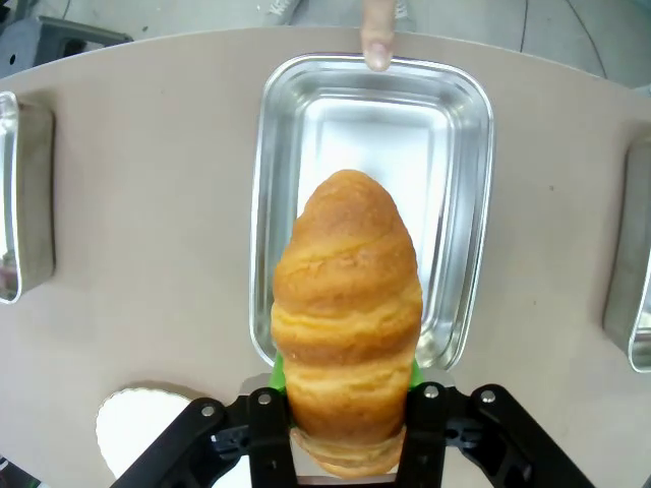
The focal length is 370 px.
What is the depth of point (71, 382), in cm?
31.5
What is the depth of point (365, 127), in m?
0.235
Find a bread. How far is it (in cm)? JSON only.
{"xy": [346, 306], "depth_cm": 9.8}
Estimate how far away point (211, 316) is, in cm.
27.6
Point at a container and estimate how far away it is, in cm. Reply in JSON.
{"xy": [468, 92], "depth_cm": 17.8}
